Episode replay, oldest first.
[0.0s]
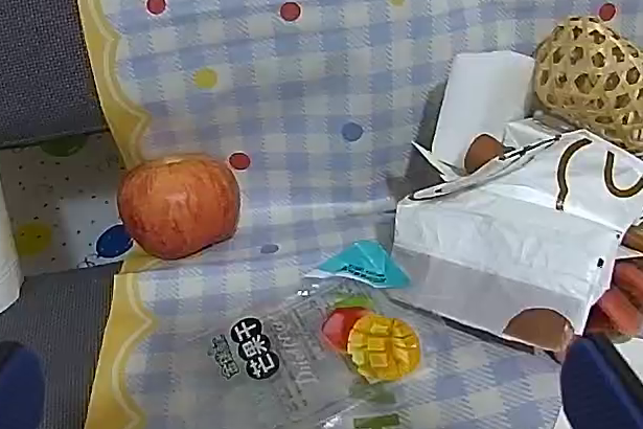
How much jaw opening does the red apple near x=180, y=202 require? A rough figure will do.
81 mm.

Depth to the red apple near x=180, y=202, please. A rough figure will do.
405 mm.

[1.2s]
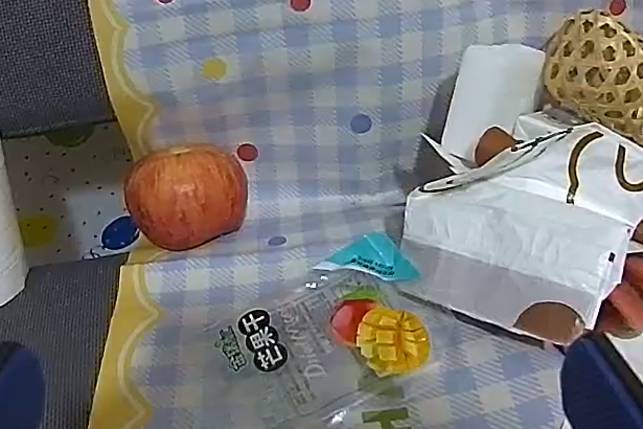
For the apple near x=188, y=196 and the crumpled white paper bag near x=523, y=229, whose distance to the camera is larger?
The apple.

